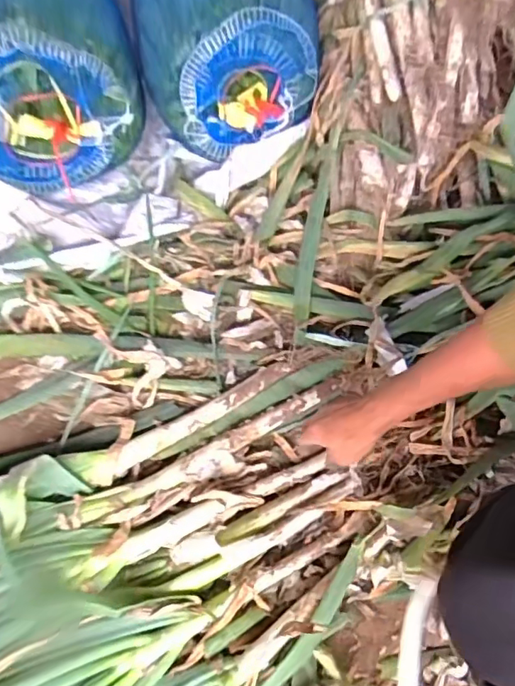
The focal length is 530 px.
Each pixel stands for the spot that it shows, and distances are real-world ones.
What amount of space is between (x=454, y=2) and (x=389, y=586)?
769 millimetres

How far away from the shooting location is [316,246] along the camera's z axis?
0.821m

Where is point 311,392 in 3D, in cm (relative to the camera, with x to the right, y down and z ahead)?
(7.8, 8.0, 73.6)

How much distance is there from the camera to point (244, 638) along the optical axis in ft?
1.886

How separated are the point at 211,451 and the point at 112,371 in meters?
0.195

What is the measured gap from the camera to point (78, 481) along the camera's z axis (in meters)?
0.688

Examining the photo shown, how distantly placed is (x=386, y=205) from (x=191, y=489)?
497mm

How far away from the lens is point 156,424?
0.745 m

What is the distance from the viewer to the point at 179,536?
2.119 ft

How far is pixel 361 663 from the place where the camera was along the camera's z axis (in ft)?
1.860

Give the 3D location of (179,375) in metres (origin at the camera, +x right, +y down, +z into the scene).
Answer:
(-0.109, 0.062, 0.792)

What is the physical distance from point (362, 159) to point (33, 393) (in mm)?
580

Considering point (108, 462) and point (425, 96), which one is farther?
point (425, 96)

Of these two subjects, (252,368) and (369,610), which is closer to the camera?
(369,610)

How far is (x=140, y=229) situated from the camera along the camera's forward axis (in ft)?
2.871

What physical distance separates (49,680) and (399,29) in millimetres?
958

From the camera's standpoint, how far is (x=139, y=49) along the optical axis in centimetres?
91.6

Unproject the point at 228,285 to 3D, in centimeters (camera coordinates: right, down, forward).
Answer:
(-3.9, -7.0, 84.4)

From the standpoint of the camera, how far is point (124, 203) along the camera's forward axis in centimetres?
95.4

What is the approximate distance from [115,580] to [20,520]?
0.438ft

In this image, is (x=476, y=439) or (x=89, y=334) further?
(x=89, y=334)

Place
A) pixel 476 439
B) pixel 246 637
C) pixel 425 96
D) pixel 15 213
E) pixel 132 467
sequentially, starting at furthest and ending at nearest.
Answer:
pixel 15 213
pixel 425 96
pixel 132 467
pixel 476 439
pixel 246 637

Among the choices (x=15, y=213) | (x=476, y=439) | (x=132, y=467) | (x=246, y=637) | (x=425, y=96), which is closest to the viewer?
(x=246, y=637)
